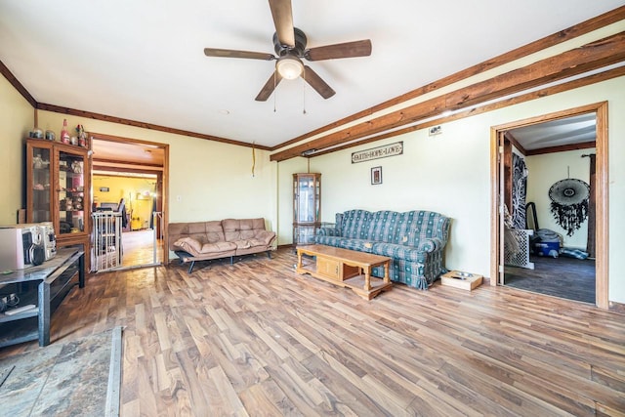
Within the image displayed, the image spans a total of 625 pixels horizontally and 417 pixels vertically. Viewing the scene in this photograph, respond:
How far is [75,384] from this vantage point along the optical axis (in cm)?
144

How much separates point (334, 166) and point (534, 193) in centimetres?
484

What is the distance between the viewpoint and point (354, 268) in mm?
3371

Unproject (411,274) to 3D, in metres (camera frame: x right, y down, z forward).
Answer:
(1.32, 0.88, 3.13)

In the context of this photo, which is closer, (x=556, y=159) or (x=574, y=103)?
(x=574, y=103)

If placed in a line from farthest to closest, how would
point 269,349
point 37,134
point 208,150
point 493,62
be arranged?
1. point 208,150
2. point 37,134
3. point 493,62
4. point 269,349

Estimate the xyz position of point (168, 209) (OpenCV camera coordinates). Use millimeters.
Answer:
(-2679, 18, 4383)

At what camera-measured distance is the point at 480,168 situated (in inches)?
129

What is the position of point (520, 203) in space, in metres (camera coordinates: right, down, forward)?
(4.28, -0.10, 4.84)

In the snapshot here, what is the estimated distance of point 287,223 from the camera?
604 cm

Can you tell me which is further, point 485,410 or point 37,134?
point 37,134

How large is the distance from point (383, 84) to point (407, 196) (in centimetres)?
207

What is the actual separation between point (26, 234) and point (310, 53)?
9.40 ft

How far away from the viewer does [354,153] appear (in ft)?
16.6

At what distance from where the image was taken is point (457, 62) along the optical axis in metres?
2.31

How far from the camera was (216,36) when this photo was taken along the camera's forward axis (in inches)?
78.7

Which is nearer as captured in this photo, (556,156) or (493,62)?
(493,62)

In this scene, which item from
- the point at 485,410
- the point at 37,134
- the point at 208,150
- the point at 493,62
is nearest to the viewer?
the point at 485,410

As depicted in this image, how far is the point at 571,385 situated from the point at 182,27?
367 cm

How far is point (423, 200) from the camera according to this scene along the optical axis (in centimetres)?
394

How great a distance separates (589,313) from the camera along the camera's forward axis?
7.52 ft

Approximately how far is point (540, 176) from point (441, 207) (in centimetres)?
394

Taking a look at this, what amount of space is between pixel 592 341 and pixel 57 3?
473 cm
